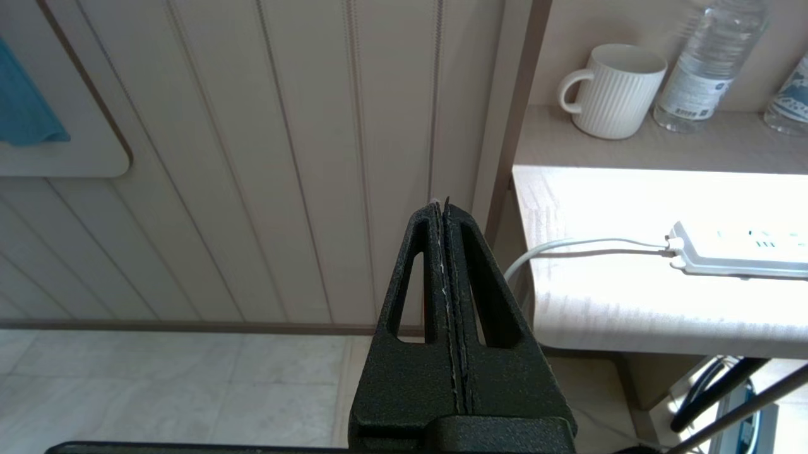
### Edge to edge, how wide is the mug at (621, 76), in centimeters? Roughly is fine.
11 centimeters.

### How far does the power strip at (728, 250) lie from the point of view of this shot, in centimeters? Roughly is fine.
42 centimeters.

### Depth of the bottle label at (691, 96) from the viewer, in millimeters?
580 millimeters.

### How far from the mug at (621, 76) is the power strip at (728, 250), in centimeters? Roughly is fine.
25 centimeters.

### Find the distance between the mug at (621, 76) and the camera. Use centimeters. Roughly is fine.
54 centimeters.

